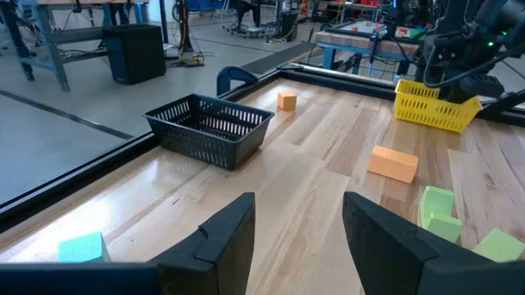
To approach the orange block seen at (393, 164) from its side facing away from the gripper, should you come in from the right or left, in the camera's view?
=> right
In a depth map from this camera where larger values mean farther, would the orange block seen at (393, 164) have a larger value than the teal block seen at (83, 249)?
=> yes
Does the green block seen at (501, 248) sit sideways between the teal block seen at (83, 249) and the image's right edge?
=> yes
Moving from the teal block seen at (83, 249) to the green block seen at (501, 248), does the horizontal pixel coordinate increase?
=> yes
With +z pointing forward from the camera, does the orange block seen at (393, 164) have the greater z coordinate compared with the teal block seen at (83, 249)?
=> yes
